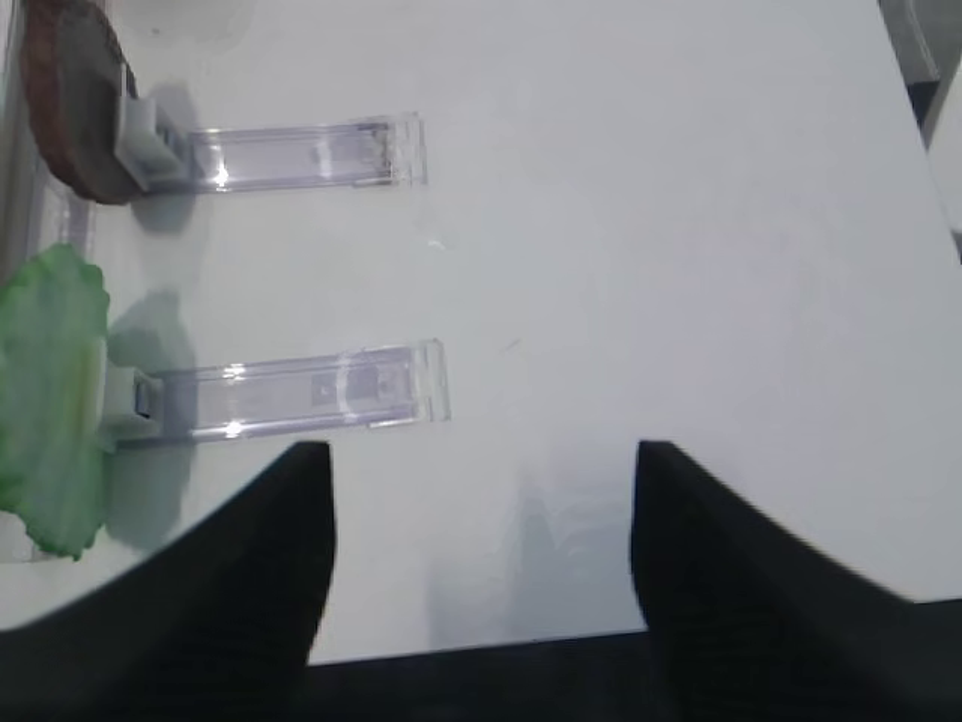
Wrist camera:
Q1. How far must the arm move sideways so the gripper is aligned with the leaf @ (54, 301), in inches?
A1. My estimate is 6.2 inches to the left.

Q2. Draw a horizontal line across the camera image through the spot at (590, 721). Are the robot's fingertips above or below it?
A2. In the camera image, the robot's fingertips are above the spot at (590, 721).

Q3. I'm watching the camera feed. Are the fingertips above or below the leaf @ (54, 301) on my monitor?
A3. In the image, the fingertips are below the leaf @ (54, 301).

